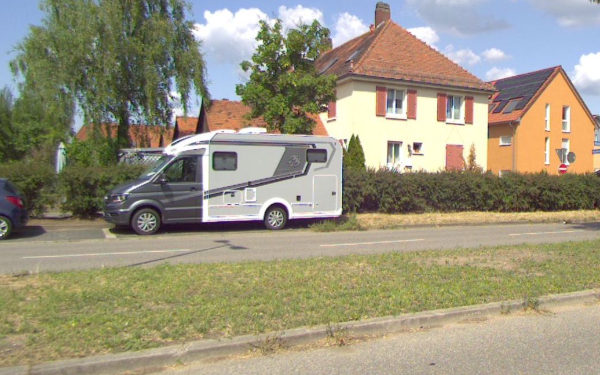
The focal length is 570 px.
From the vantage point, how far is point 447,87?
1210 inches

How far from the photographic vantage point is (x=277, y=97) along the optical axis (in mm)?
19742

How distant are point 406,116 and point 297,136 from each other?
45.1 feet

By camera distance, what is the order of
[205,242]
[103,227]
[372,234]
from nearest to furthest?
[205,242] < [372,234] < [103,227]

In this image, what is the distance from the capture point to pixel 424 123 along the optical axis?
1194 inches

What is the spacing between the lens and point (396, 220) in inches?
731

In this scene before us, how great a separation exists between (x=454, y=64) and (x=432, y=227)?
59.5 ft

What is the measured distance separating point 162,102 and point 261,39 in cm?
1148

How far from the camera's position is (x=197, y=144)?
1663 centimetres

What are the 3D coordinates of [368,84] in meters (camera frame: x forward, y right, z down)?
(29.13, 3.55, -5.10)

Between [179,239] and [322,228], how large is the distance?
4.46m

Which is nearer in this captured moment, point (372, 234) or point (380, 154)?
point (372, 234)

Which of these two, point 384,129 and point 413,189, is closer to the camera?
point 413,189

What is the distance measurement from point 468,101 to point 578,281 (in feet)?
85.3

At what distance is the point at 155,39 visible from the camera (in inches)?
1144

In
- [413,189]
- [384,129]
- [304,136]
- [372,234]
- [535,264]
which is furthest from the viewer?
[384,129]

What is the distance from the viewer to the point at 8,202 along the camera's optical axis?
1518 centimetres

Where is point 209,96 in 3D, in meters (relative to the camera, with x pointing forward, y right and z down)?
(31.60, -4.74, -4.72)

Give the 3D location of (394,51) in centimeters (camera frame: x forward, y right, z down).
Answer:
(3131, 531, -731)

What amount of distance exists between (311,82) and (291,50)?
212 centimetres

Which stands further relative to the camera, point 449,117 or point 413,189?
point 449,117

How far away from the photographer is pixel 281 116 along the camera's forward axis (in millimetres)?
19896

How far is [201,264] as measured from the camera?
25.7ft
